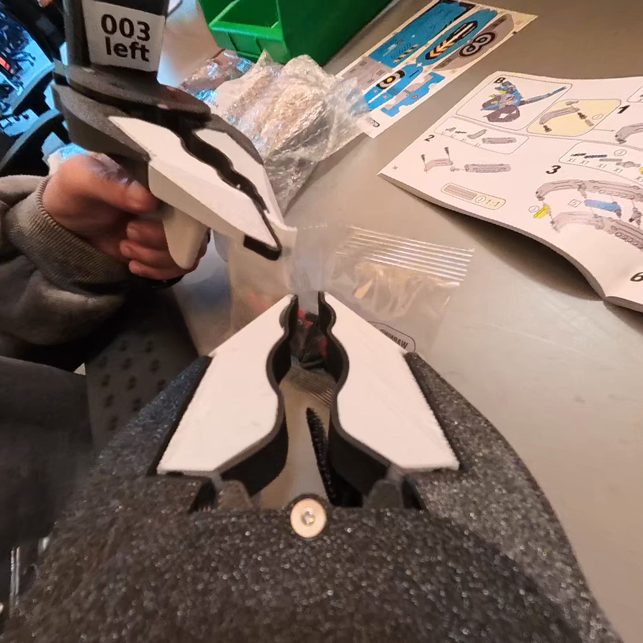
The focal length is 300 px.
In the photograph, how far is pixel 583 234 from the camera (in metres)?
0.164

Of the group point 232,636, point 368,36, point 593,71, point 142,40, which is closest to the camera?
point 232,636

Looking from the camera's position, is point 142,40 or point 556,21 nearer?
point 142,40

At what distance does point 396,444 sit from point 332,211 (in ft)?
0.753

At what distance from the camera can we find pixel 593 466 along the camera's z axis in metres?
0.137

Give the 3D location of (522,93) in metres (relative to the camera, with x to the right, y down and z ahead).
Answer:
(0.151, -0.173, 0.237)

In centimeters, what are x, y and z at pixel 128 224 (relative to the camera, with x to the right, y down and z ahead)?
(-12.5, -6.2, 18.8)

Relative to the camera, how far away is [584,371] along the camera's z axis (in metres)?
0.153

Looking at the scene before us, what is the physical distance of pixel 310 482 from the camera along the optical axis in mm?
173

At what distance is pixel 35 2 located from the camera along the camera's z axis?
189.8 centimetres

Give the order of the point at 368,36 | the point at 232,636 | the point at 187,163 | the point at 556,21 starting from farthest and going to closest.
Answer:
the point at 368,36
the point at 556,21
the point at 187,163
the point at 232,636

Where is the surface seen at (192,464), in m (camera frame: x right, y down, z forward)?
(-0.028, 0.031, 0.062)

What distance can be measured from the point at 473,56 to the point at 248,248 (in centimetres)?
30.6

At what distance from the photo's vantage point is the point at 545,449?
0.475 ft

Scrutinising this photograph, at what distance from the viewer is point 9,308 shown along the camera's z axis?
0.231 m

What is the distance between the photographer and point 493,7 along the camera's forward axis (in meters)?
0.299

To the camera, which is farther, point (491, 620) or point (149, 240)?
point (149, 240)

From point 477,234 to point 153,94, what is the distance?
8.40 inches

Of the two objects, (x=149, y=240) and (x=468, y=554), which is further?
(x=149, y=240)

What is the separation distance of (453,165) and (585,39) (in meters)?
0.145

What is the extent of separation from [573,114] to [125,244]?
312 mm

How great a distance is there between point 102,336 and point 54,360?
0.195ft

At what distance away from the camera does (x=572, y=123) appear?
0.201 m
